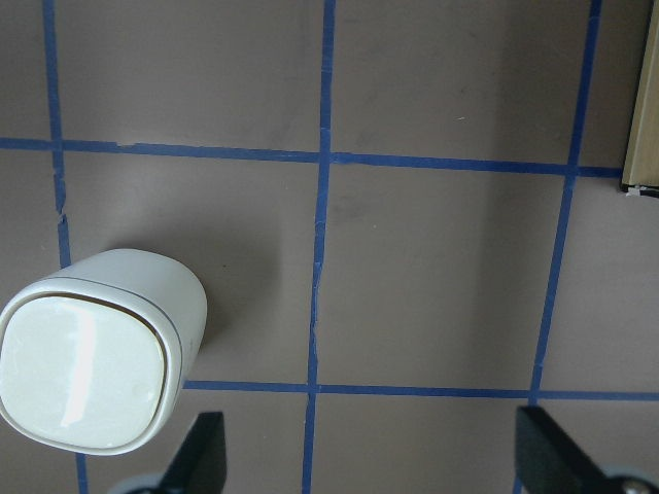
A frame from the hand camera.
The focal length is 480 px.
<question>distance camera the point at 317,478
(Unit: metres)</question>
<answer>0.523 metres</answer>
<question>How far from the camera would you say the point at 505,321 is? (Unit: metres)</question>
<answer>0.488 metres</answer>
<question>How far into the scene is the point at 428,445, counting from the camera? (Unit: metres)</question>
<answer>0.519 metres</answer>
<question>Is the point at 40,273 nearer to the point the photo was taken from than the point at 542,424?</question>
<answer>No</answer>
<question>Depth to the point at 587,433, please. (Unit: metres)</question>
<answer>0.522 metres</answer>
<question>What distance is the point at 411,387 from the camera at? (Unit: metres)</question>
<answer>0.502 metres</answer>
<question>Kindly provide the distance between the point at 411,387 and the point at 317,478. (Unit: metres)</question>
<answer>0.147 metres</answer>
